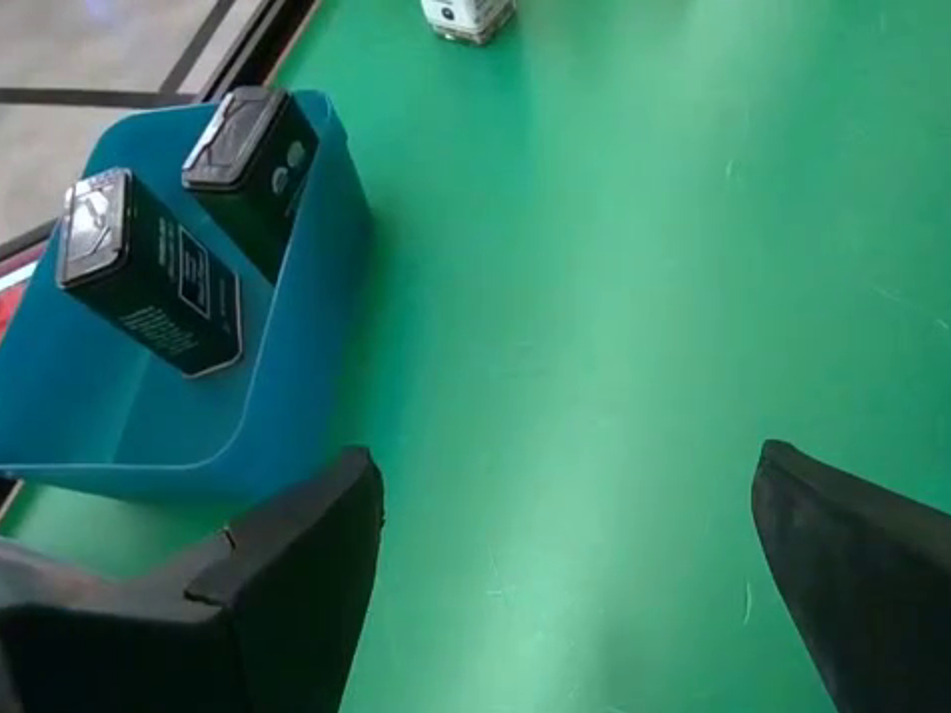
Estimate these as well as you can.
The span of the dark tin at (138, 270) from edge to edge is 54 mm.
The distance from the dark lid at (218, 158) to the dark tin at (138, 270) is 56 mm.
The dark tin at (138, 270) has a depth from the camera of 260 mm.
